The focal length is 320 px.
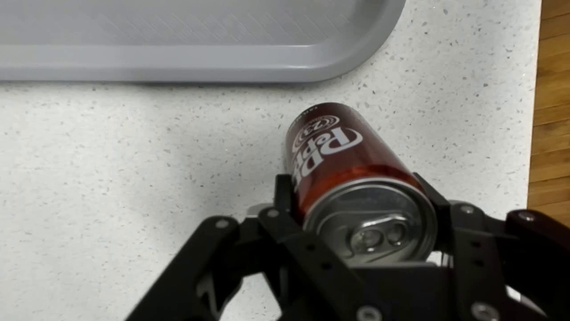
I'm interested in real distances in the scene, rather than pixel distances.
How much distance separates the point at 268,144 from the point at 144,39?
0.107m

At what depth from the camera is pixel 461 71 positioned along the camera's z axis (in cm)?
21.4

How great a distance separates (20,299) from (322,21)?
391 mm

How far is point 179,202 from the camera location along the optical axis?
0.269 metres

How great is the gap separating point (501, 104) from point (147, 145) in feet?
0.839

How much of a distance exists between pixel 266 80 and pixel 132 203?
0.159 metres

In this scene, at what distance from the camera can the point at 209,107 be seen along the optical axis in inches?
9.11

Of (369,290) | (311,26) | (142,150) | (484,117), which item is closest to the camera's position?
(369,290)

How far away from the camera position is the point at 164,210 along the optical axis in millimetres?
273

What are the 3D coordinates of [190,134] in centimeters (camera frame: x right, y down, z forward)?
(-7.2, -1.7, 24.1)

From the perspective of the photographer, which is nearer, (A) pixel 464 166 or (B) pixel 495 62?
(B) pixel 495 62

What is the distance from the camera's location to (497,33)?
203mm

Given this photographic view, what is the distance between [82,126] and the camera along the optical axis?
9.49 inches

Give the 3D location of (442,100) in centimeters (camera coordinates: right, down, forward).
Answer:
(10.7, -3.8, 22.4)

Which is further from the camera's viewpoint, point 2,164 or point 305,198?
point 2,164

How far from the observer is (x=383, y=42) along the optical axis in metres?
0.192

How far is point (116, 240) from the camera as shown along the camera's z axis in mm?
289

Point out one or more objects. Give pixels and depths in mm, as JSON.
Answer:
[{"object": "tray", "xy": [196, 39], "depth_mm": 209}]
